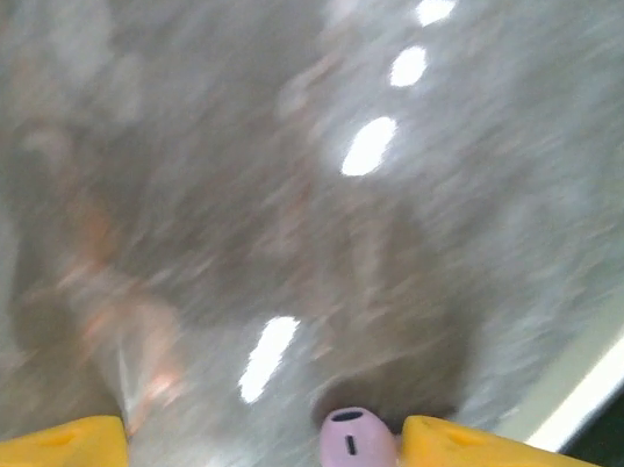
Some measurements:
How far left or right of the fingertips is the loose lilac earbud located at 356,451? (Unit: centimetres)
right: 1.9 centimetres
